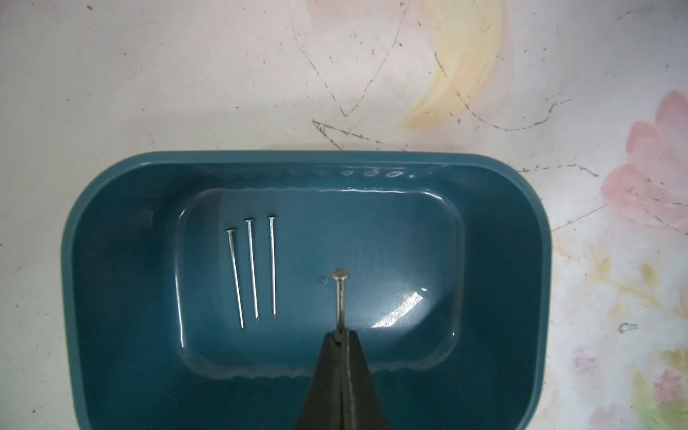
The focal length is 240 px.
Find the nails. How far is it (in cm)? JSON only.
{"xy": [252, 267], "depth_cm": 18.0}
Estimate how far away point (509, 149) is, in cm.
19.0
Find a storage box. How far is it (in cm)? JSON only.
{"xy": [123, 282], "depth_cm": 13.8}
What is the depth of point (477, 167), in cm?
12.3
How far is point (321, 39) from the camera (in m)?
0.175
